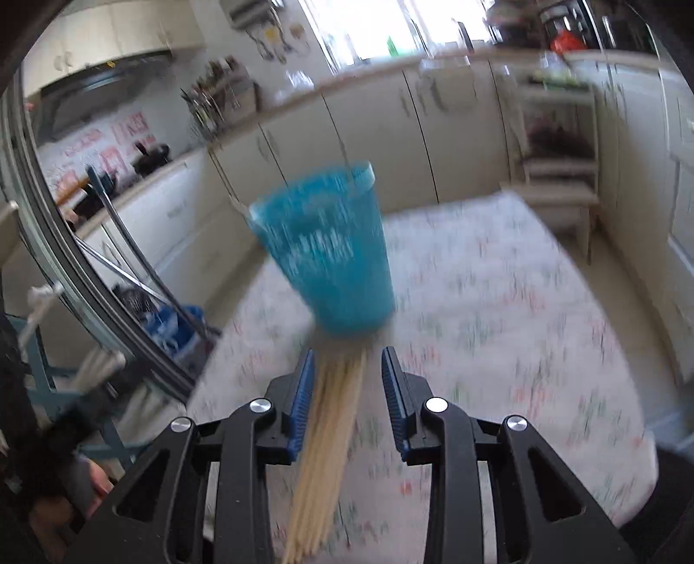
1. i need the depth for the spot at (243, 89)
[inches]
53.3 inches
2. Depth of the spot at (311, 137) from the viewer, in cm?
111.4 centimetres
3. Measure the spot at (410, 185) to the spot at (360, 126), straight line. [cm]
36.3 centimetres
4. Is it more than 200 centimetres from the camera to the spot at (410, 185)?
no
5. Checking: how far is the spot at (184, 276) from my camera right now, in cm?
113.2 centimetres
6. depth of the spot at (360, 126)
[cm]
102.7 centimetres
